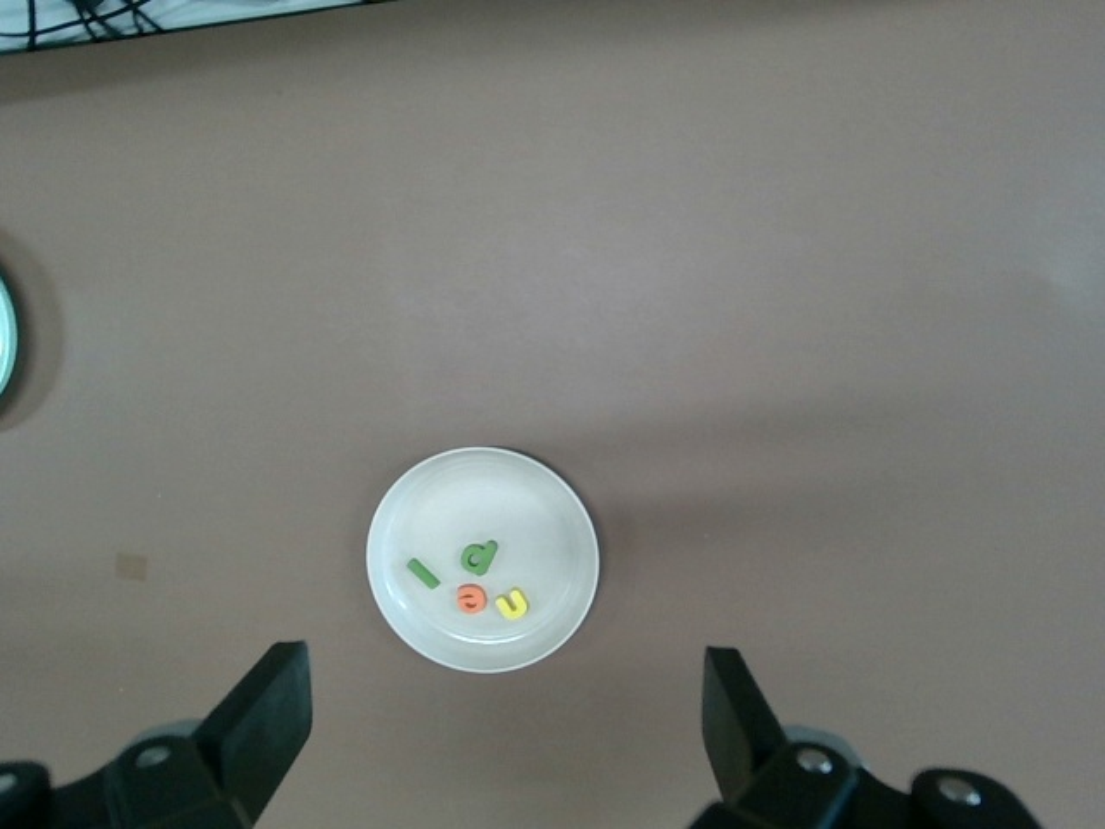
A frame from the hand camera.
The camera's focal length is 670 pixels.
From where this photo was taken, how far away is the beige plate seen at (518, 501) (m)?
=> I'd say 0.582 meters.
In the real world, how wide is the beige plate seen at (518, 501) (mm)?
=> roughly 201 millimeters
